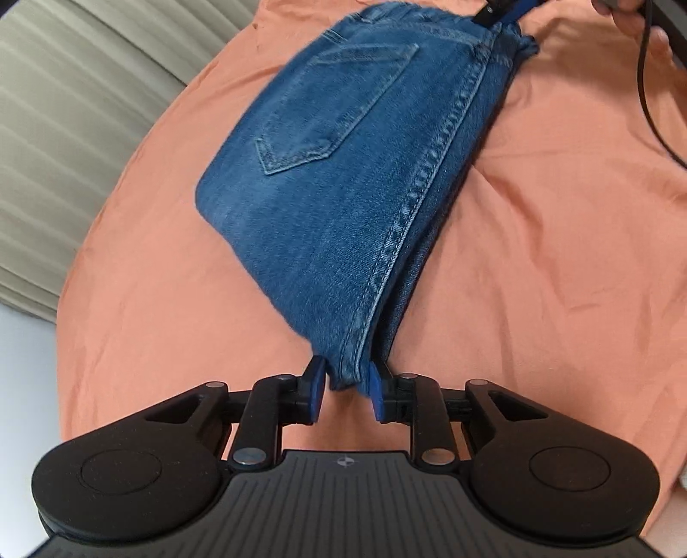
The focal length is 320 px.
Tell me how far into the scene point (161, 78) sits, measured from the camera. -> It's about 111.0 cm away.
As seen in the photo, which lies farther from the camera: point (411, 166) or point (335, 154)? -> Probably point (335, 154).
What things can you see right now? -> Denim garment, orange sheet, hand, dark device with a cable, ribbed pale surface, gripper
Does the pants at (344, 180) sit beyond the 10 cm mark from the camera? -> Yes.
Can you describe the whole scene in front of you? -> A folded blue denim garment with a back pocket showing lies on a wrinkled orange sheet. My black gripper is at its near end, and part of a hand and another dark device are at the far end. A pale, ribbed surface is visible in the upper left.
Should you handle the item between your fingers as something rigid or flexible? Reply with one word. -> Flexible
